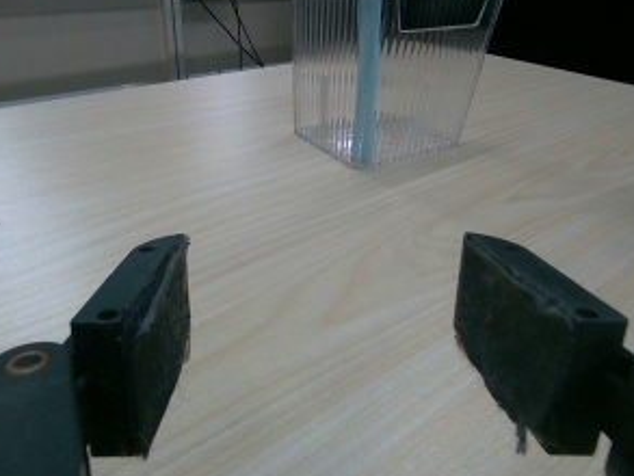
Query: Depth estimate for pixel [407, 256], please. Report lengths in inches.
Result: Approximately 9in.
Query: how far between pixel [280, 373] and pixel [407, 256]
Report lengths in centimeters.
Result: Just about 9cm.
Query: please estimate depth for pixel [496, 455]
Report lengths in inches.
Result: That's 6in.
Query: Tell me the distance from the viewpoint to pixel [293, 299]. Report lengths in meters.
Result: About 0.20m.
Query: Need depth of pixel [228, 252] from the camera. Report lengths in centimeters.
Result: The camera is 22cm from pixel [228, 252].
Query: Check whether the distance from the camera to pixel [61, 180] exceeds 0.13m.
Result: yes
